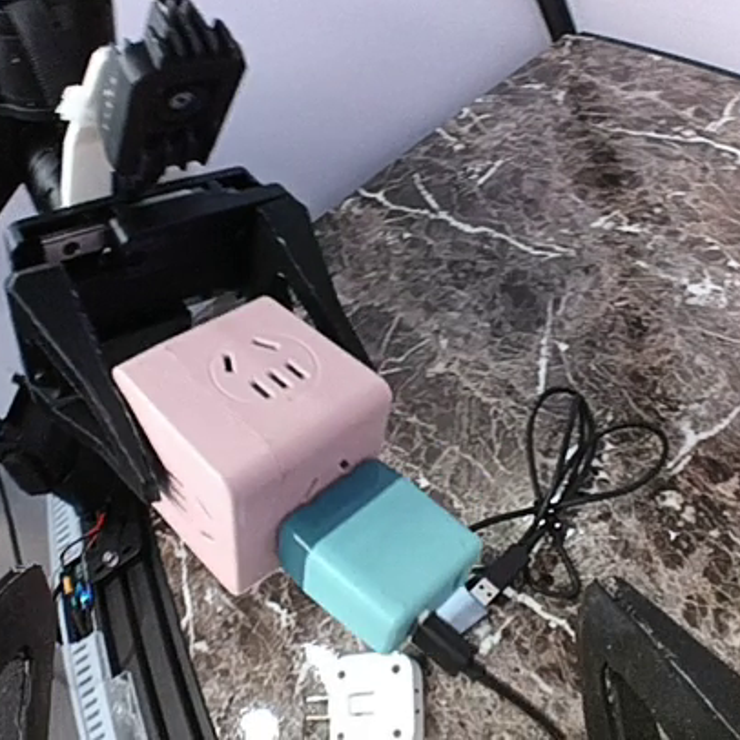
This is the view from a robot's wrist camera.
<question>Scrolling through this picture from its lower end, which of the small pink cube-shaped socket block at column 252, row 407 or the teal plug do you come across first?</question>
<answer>the teal plug</answer>
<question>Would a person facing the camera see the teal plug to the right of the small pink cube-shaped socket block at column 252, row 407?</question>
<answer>no</answer>
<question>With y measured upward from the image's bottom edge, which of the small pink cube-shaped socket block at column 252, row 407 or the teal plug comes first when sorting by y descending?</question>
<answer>the small pink cube-shaped socket block</answer>
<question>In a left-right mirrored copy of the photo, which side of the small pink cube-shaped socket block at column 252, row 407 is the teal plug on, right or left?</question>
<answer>left</answer>
